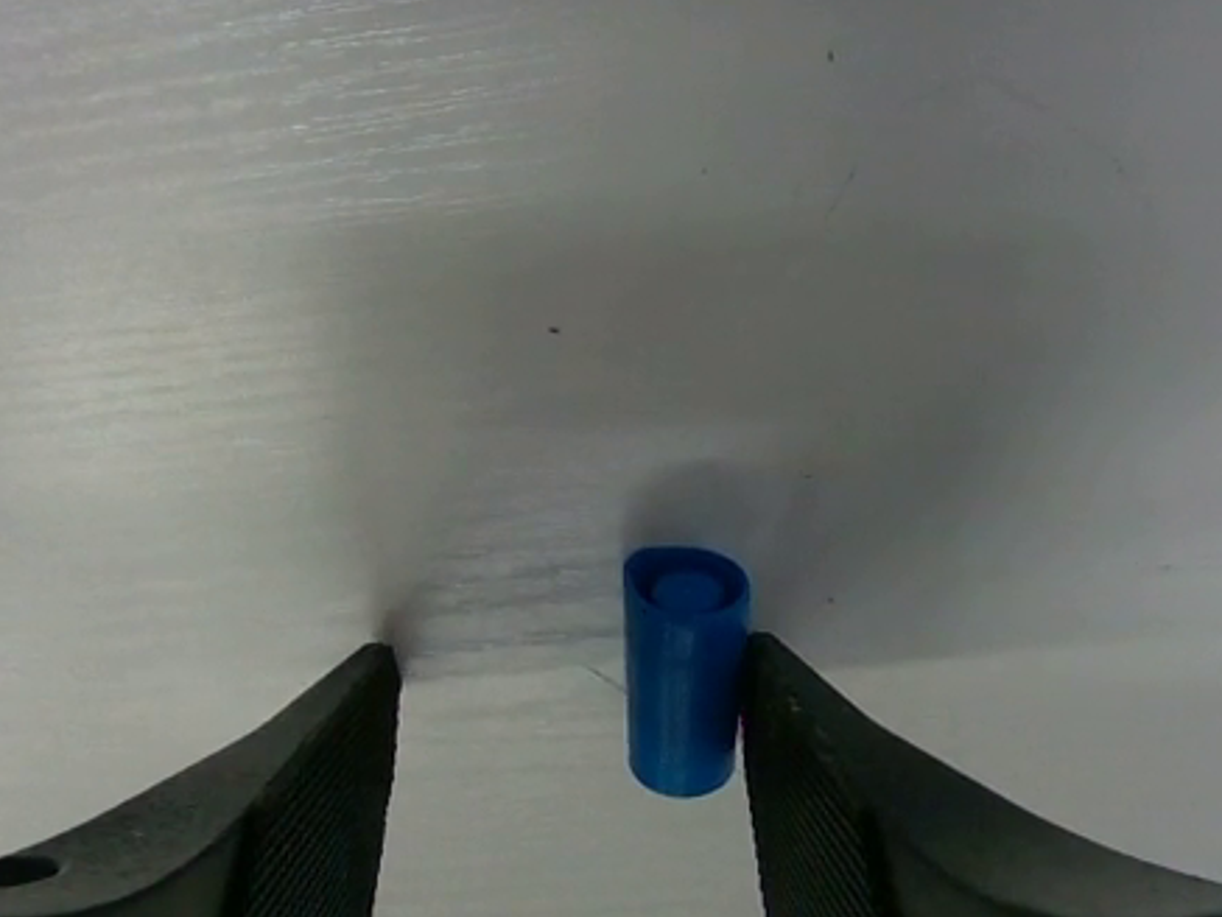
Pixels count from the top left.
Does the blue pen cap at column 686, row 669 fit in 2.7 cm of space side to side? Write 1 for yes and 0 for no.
1
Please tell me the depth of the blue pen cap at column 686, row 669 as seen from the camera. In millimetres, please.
135 mm
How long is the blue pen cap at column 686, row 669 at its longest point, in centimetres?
3 cm
